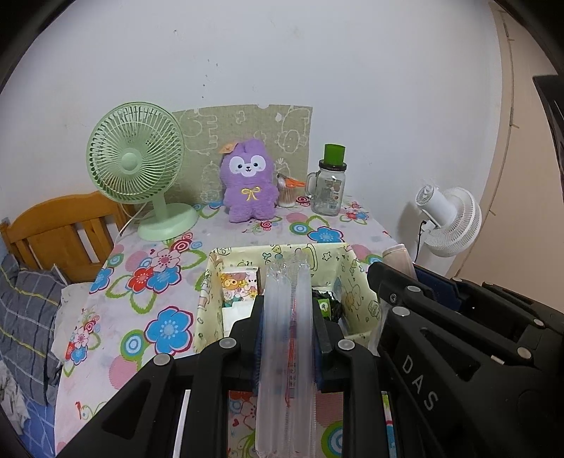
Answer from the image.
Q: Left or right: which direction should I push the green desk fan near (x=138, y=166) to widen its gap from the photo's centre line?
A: left
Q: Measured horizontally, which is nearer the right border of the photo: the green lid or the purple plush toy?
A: the green lid
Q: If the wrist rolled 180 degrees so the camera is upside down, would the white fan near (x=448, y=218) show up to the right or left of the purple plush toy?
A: left
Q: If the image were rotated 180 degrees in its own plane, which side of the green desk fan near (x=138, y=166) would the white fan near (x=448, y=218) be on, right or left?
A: left
